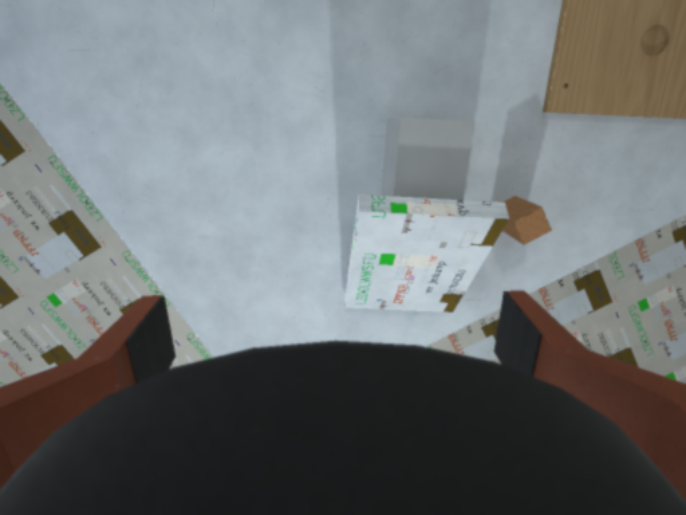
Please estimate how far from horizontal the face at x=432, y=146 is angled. About 0 deg.
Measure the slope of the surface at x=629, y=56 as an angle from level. About 0 deg.
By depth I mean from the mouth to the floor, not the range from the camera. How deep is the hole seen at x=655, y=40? About 0.6 cm.
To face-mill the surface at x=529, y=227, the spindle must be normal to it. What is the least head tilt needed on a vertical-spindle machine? About 0 deg.
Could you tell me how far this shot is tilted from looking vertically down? About 18 deg.
